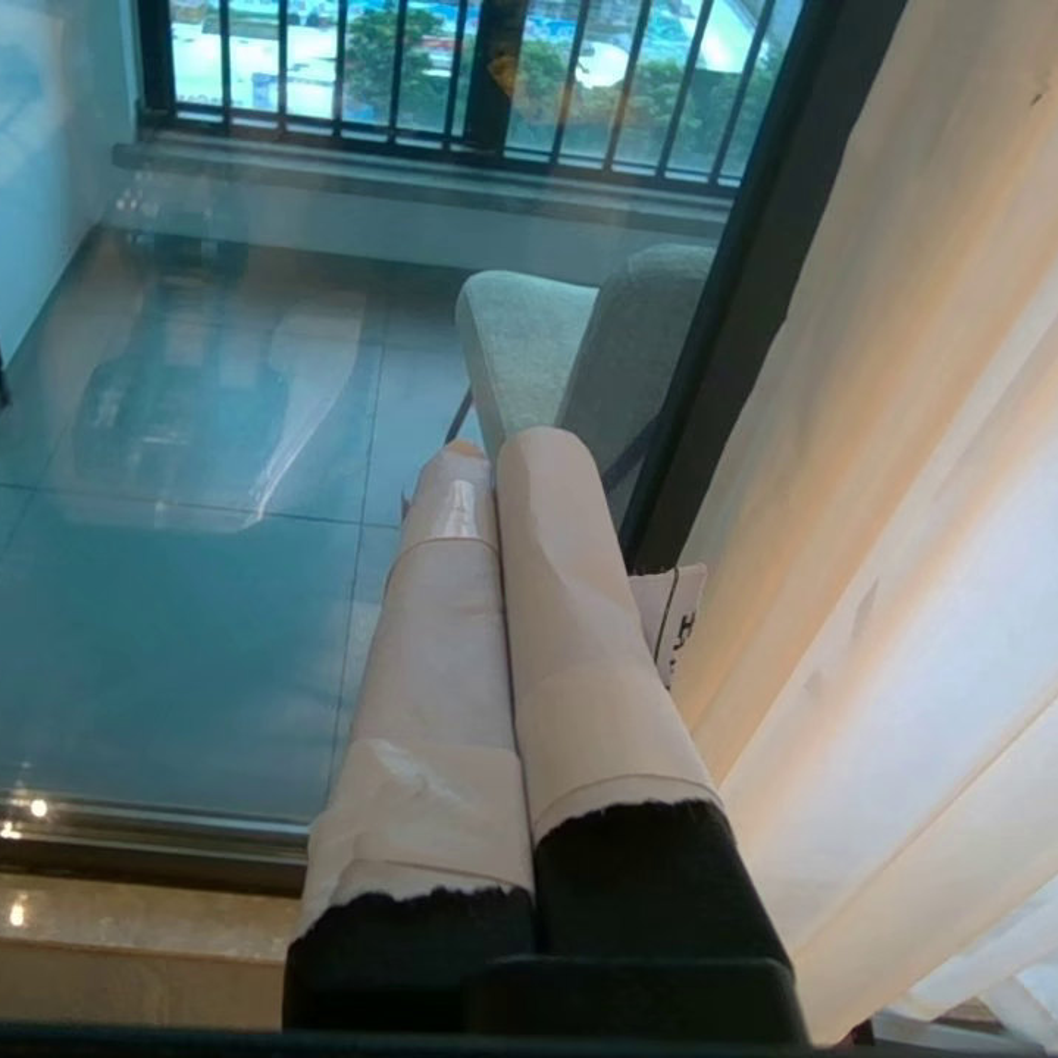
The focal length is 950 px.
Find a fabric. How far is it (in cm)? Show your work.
Pixel: (520, 310)
Endpoints: (463, 347), (568, 382)
Size in pixels = sqrt((568 - 463)**2 + (382 - 347)**2) = 111 px
Actual size ~ 8.6 cm
Distance = focal length * actual size / size in pixels = 950 * 8.6 / 111 = 73.6 cm
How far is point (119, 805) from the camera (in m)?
1.135
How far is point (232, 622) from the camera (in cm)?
93.7
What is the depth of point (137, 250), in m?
0.686
